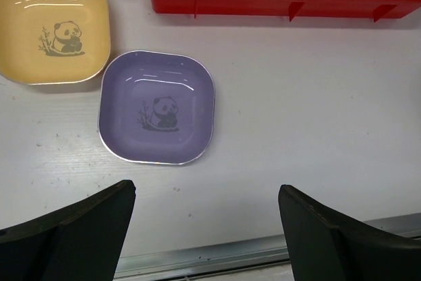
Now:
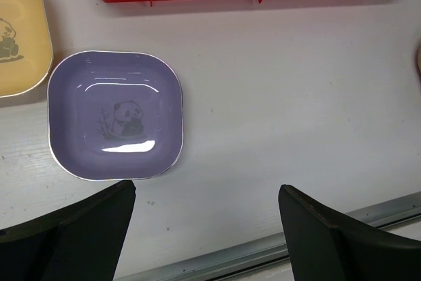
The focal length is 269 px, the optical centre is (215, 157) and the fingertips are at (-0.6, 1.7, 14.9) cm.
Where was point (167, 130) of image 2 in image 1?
[197, 125]
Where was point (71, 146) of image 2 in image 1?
[115, 131]
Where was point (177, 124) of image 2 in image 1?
[207, 121]
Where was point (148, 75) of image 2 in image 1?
[187, 76]
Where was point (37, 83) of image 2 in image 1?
[93, 74]
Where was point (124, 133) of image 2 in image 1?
[160, 124]
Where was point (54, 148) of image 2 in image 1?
[101, 131]
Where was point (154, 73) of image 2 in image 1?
[193, 74]
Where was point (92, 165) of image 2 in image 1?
[130, 149]
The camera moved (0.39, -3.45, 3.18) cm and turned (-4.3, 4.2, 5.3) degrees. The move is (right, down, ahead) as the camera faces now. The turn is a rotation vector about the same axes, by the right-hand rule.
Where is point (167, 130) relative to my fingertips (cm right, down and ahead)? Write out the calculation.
Same point in image 1: (197, 125)
Lens distortion: small
Without the rotation = (197, 125) rotated by (4.3, -4.2, -5.3) degrees = (173, 107)
Disparity in y = 107 - 130 = -23 px
Pixels from centre = 107 - 157 = -50 px
Depth = (focal length · move down - pixels from centre · move ahead) / disparity = (269 · (-3.45) - (-50) · 3.18) / (-23) = (-928.05 - (-159)) / (-23) = -769.05 / (-23) = 33.4 cm
Right of the camera ≈ -6.1 cm
Down from the camera ≈ -3.5 cm
From the fingertips = (right, down, depth) - fingertips = (-6.1, -3.5, 33.4) - (-0.6, 1.7, 14.9) = (-5.5, -5.2, 18.5) cm
Between the fingers? no
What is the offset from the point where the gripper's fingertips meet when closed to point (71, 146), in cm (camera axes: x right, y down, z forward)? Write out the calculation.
Same point in image 1: (115, 131)
Lens distortion: small
Without the rotation = (115, 131) rotated by (4.3, -4.2, -5.3) degrees = (88, 120)
Disparity in y = 120 - 146 = -26 px
Pixels from centre = 120 - 157 = -37 px
Depth = (focal length · move down - pixels from centre · move ahead) / disparity = (269 · (-3.45) - (-37) · 3.18) / (-26) = (-928.05 - (-117.66)) / (-26) = -810.39 / (-26) = 31.2 cm
Right of the camera ≈ -16.9 cm
Down from the camera ≈ -1.3 cm
From the fingertips = (right, down, depth) - fingertips = (-16.9, -1.3, 31.2) - (-0.6, 1.7, 14.9) = (-16.3, -3.0, 16.3) cm
Between the fingers? no
